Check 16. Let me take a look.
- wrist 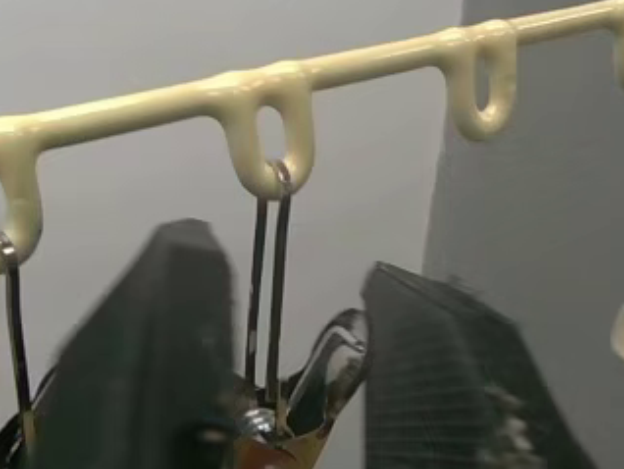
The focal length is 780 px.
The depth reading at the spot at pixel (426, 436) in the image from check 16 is 82 millimetres.
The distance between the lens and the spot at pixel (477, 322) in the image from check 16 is 89 millimetres.
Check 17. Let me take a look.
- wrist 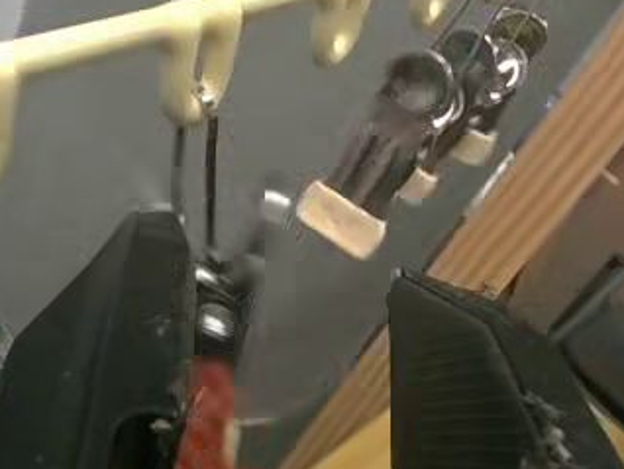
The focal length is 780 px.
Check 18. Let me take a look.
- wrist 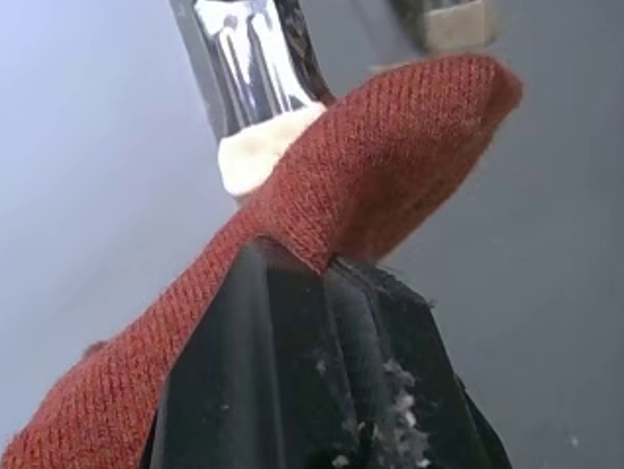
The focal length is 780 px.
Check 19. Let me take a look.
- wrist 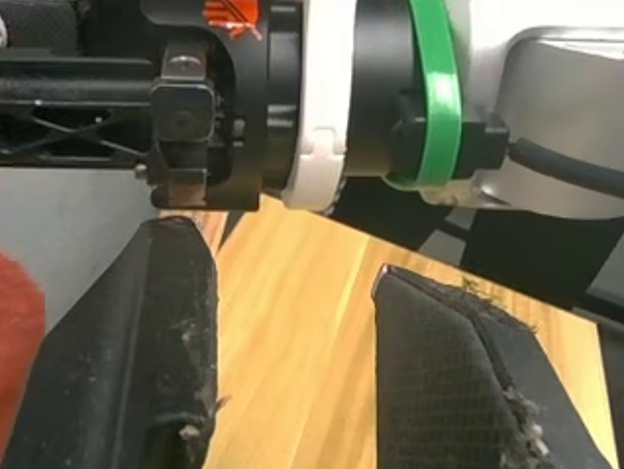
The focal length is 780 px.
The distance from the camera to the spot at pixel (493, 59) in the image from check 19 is 170 millimetres.
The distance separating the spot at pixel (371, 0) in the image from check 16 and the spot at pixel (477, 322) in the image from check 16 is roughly 777 millimetres.
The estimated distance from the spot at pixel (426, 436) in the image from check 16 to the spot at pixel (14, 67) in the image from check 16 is 673 millimetres.
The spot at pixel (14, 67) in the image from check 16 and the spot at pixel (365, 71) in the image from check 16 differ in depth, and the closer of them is the spot at pixel (365, 71) in the image from check 16.
